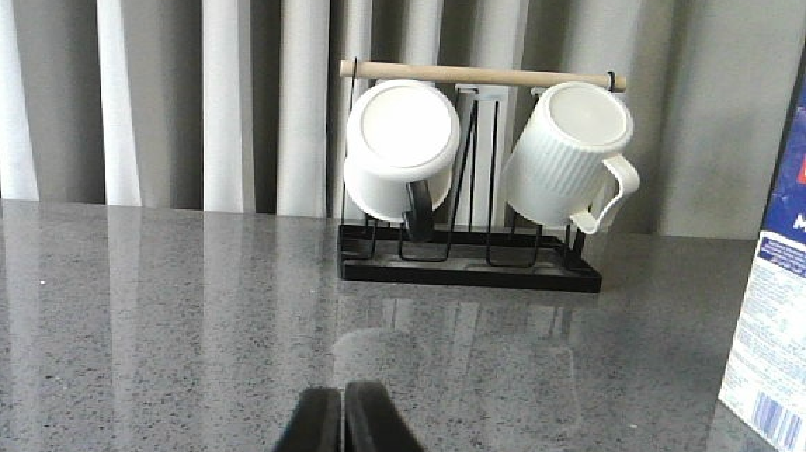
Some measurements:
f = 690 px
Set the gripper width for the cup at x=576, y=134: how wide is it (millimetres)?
I'd say 99 millimetres.
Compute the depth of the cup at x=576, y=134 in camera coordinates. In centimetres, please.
Approximately 52.5 centimetres.
